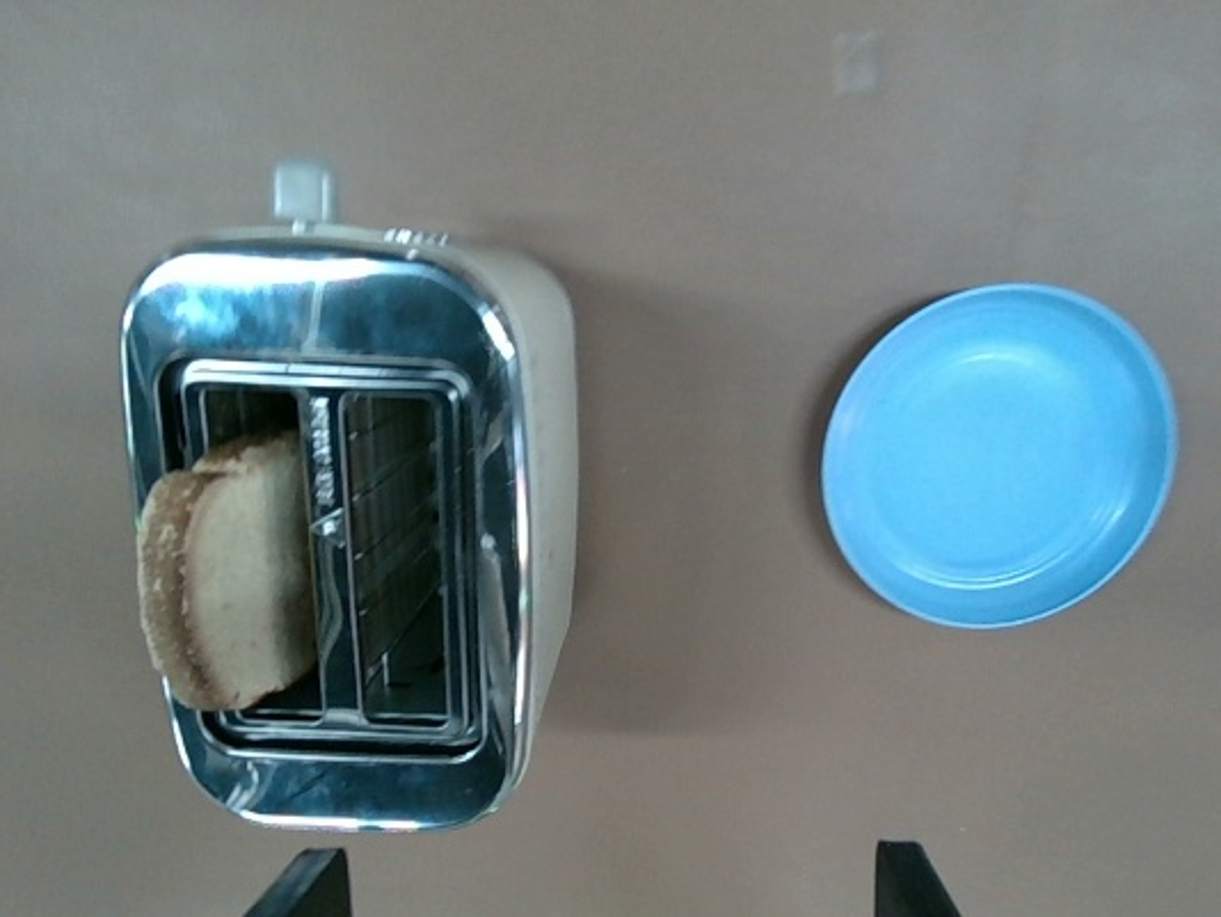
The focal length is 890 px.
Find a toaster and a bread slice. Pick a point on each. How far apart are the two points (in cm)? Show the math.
Toaster: pixel (410, 351), depth ~ 32.0 cm
Bread slice: pixel (227, 618), depth ~ 32.5 cm
Gap across the image ~ 12.0 cm
Depth gap = 32.5 - 32.0 = 0.5 cm
Distance = sqrt(gap across the image**2 + depth gap**2) = sqrt(12.0**2 + 0.5**2) = 12.0 cm
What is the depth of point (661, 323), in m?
0.498
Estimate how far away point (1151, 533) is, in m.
0.535
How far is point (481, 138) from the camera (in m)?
0.470
